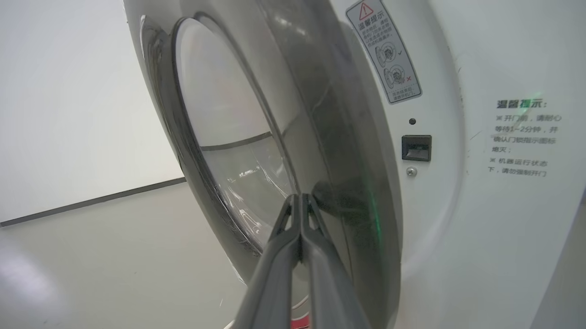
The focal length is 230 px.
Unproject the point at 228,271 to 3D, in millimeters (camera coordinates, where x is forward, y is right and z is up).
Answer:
(772, -219, -371)

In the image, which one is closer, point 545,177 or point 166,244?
point 545,177

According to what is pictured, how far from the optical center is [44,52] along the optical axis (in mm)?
1048

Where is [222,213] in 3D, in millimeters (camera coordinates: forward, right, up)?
(420, -129, -93)

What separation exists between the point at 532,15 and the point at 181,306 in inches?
35.38

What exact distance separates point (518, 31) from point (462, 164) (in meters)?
0.089

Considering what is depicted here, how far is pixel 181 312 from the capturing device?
0.663 meters

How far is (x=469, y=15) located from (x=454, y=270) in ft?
0.647

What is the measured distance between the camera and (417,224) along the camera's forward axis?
0.217 metres

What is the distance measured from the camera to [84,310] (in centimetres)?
73.9

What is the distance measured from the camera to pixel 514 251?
15.6cm

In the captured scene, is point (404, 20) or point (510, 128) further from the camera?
point (404, 20)

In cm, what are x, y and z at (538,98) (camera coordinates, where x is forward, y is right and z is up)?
(11.8, 13.6, 3.6)

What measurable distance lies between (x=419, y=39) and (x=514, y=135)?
0.086 meters

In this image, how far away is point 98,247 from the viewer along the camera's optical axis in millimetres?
1056

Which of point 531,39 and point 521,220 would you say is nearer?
point 531,39

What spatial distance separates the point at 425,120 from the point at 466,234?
0.319ft

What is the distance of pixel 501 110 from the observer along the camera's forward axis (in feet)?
0.431

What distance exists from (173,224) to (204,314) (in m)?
0.610

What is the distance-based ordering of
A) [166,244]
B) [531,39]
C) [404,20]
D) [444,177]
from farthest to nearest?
[166,244]
[444,177]
[404,20]
[531,39]

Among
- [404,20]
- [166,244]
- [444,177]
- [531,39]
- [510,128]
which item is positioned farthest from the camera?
[166,244]

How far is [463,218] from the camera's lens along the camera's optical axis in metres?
0.175

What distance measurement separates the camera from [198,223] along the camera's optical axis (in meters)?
1.080
